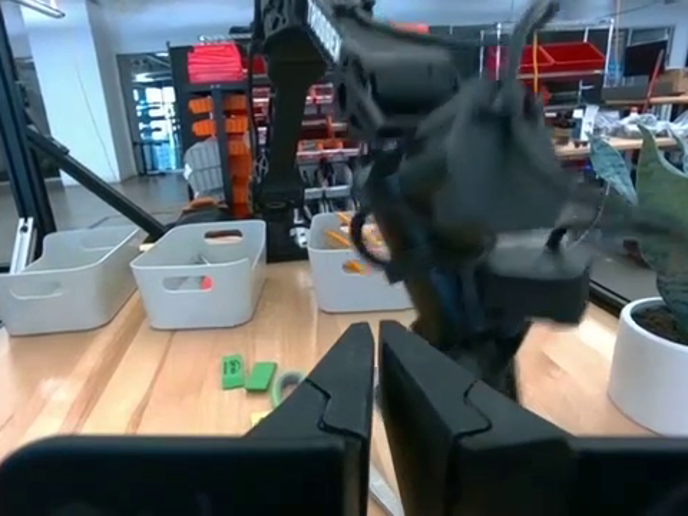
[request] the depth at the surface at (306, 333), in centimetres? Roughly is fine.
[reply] 52
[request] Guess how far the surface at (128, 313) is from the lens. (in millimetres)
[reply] 589
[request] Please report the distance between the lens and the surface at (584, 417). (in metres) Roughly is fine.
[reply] 0.36
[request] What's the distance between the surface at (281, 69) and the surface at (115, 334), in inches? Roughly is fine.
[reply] 14
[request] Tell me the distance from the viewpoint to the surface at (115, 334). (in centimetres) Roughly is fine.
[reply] 53
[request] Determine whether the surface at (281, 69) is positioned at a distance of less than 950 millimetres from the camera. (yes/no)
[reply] yes
